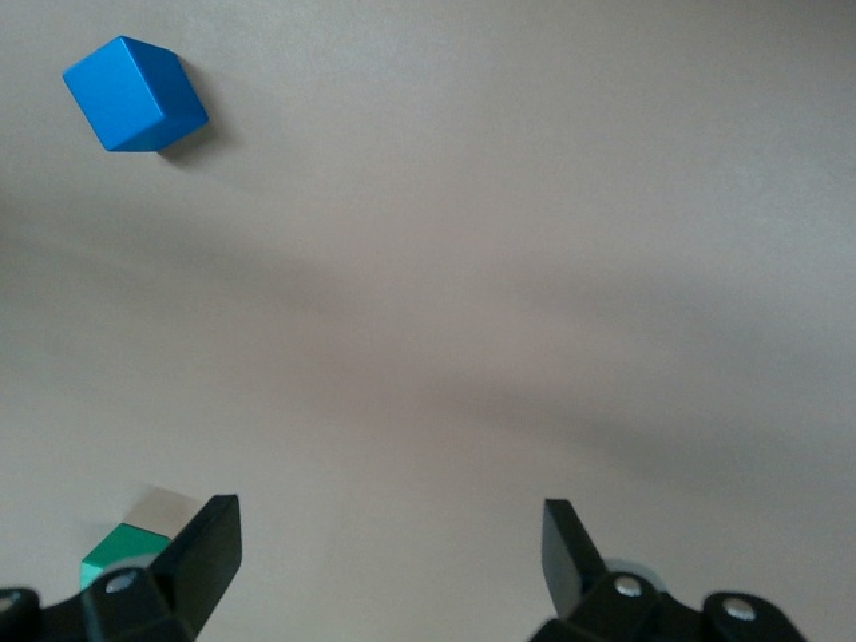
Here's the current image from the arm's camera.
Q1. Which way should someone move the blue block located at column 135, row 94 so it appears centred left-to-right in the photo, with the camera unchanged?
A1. right

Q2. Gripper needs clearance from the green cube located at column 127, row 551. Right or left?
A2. right

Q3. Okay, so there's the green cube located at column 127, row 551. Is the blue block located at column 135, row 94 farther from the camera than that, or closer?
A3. closer

